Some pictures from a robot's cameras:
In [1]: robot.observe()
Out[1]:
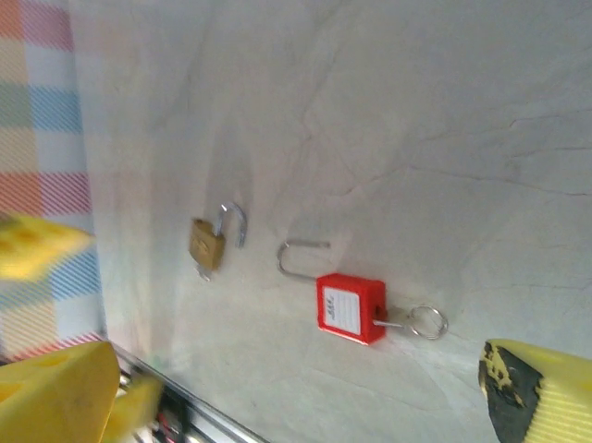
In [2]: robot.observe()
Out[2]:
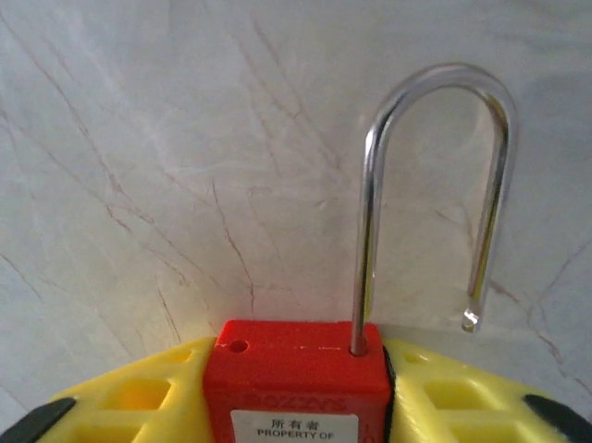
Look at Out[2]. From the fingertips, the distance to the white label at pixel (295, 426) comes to 1.9 cm.
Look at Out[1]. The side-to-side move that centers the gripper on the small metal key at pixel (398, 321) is 6.7 cm to the right.
